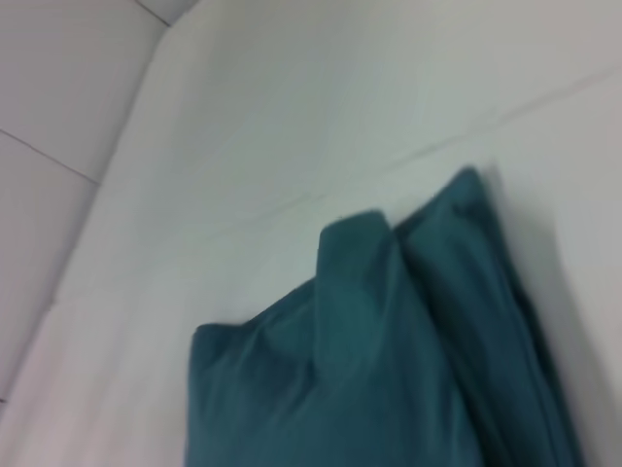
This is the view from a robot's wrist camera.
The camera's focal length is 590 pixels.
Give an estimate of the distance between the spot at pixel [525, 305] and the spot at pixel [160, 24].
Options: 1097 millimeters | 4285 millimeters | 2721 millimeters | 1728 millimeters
1097 millimeters
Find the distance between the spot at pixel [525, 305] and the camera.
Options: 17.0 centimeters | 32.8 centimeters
32.8 centimeters
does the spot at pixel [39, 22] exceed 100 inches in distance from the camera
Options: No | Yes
No
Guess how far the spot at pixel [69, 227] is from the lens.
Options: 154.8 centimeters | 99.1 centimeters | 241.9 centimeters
99.1 centimeters
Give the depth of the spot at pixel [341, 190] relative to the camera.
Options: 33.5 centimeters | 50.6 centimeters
50.6 centimeters
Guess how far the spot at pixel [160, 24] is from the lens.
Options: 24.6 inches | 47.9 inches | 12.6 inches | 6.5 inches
47.9 inches
